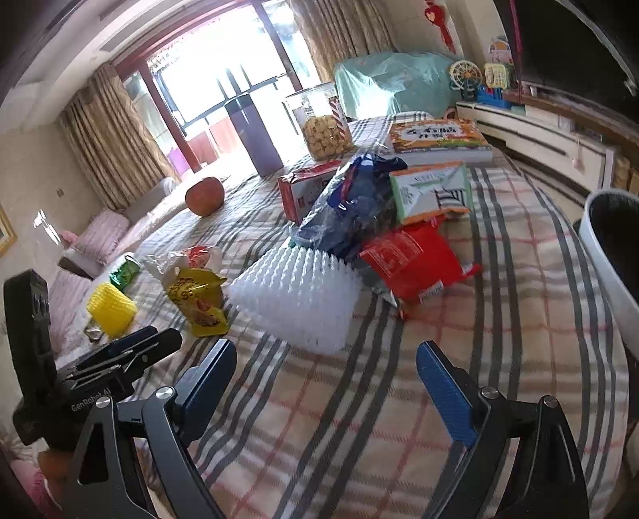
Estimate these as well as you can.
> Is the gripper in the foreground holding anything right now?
No, its jaws are open and nothing is between them.
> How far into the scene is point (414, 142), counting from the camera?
Around 30.4 cm.
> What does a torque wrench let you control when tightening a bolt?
How much turning force is applied
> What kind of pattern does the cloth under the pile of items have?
It has a plaid pattern of crossing dark and reddish lines on a pale background.
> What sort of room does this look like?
A living room
